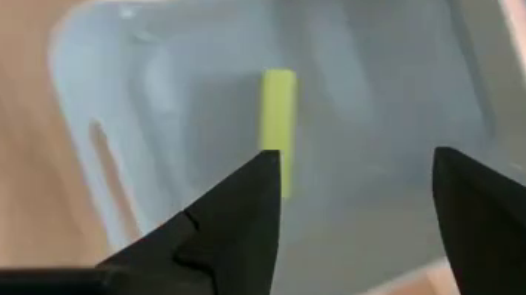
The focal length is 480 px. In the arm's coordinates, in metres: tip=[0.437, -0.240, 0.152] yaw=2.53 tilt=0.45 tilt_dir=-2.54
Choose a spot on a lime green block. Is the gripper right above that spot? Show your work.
Lime green block: at (277, 126)
Going straight down, the gripper lands at: (293, 140)
Gap right in the picture: about -0.008 m
Gap up in the picture: about 0.006 m
Picture right, in the arm's axes = (cos(yaw), sin(yaw)) = (cos(2.53), sin(2.53)) = (-0.819, 0.574)
Picture up, in the arm's axes = (-sin(yaw), cos(yaw)) = (-0.574, -0.819)
Move = gap right * picture right + gap up * picture up = -0.008 * (-0.819, 0.574) + 0.006 * (-0.574, -0.819) = (0.003, -0.010) m
Goal = tip + move = (0.437, -0.240) + (0.003, -0.010) = (0.440, -0.250) m
Length of the move = sqrt(0.003^2 + (-0.010)^2) = 0.010 m
Lined up (within 0.02 m)? 0.010 < 0.02, so yes
